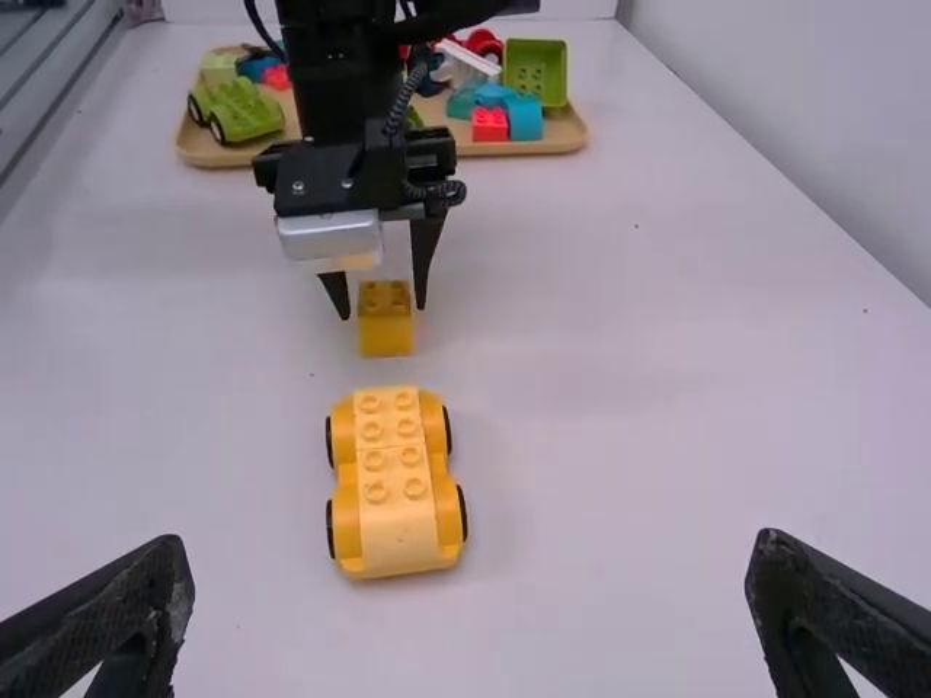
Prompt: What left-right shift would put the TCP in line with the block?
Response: Maybe 4.9 cm to the left.

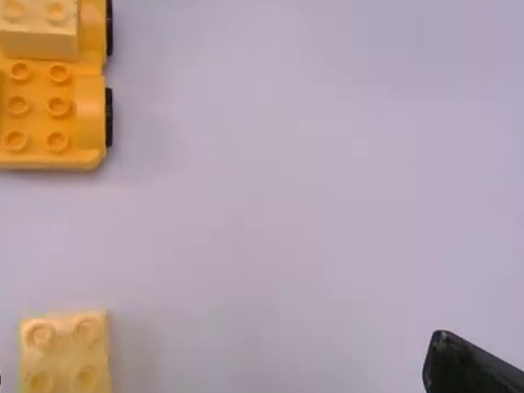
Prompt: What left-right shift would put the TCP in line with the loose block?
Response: Maybe 5.3 cm to the left.

